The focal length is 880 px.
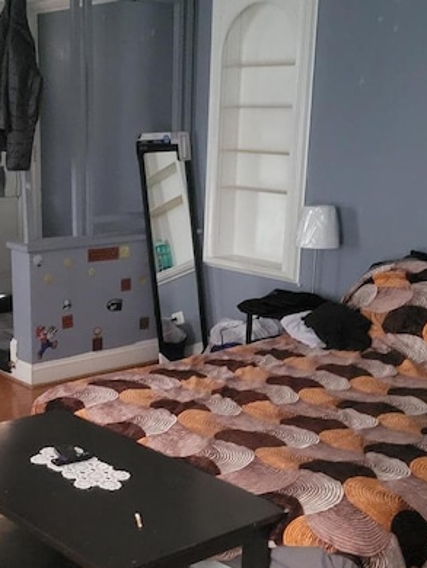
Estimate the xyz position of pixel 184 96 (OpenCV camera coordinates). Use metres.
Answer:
(-0.18, -1.08, 5.27)

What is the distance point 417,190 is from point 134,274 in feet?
5.77

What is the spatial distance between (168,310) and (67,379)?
2.63ft

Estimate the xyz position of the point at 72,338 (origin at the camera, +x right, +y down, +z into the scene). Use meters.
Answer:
(-0.81, 0.31, 5.02)

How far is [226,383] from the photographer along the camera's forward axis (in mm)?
3440

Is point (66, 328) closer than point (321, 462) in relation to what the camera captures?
No

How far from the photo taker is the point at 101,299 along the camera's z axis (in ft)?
16.8

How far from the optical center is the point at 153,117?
5484 mm

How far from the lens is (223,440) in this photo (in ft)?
9.33

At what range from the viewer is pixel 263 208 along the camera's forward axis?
16.9 feet

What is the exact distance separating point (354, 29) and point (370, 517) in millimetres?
2774

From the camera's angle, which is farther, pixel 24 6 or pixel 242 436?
pixel 24 6

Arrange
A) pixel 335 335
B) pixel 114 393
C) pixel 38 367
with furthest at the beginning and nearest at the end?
pixel 38 367, pixel 335 335, pixel 114 393

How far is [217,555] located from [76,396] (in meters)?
1.04

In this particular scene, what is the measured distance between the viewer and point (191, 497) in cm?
243

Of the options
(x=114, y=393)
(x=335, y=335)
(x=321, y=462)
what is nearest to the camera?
(x=321, y=462)

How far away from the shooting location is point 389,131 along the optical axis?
435cm

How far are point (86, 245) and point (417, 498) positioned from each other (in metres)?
2.92

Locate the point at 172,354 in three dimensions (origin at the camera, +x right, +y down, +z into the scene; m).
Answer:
(-0.24, 0.42, 5.23)

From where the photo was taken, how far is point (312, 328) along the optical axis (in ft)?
13.3

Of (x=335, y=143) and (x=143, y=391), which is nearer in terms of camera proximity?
(x=143, y=391)

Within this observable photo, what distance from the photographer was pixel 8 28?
14.3 ft

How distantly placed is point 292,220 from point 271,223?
0.34 metres
